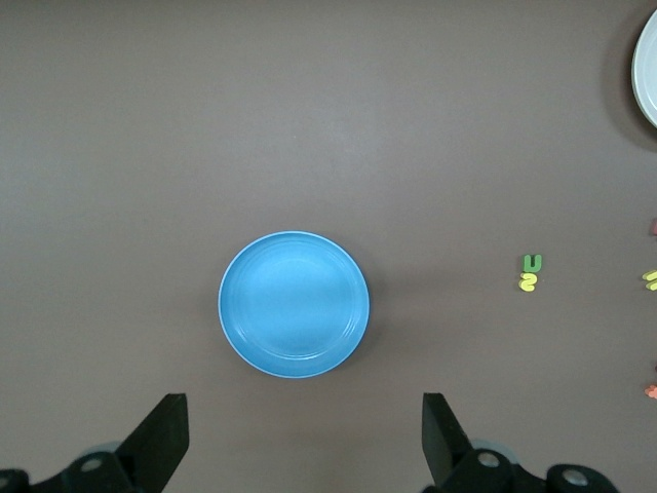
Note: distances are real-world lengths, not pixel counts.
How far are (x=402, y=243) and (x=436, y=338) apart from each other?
5.52 inches

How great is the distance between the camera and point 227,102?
51.4 centimetres

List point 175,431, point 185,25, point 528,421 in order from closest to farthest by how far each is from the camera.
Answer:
point 175,431 → point 185,25 → point 528,421

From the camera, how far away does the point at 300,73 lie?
0.509m

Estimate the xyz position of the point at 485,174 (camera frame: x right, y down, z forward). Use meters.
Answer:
(0.202, -0.101, 0.522)

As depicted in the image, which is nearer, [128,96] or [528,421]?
[128,96]

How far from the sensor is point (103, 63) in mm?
510

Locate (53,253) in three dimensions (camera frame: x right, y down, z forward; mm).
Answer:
(-381, 3, 540)

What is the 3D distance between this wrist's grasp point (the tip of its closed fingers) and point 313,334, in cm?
38.3

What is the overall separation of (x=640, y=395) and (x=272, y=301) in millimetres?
532

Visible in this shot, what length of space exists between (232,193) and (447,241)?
0.293 metres

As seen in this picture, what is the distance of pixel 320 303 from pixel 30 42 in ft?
1.655

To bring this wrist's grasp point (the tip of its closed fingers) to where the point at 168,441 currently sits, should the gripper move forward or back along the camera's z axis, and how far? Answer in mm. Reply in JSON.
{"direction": "back", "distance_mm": 32}

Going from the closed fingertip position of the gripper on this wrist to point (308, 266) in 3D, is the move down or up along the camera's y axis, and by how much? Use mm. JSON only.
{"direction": "up", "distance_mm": 41}

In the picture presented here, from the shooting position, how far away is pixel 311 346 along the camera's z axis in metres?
0.546

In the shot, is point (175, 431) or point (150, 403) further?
point (150, 403)

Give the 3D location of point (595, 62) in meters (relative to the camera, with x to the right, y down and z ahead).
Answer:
(0.338, -0.241, 0.504)

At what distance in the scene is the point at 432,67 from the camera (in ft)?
1.663

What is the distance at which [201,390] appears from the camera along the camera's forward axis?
56.1 centimetres

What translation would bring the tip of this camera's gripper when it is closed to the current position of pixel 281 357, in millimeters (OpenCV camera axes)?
(-58, 85, 382)

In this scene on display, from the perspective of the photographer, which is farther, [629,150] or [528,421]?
[528,421]

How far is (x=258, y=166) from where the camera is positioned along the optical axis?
524mm

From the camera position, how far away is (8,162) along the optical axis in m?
0.527

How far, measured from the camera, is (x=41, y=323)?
0.552m

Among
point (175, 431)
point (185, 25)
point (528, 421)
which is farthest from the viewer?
point (528, 421)

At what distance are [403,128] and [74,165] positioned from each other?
440 mm

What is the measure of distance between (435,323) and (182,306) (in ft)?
1.148
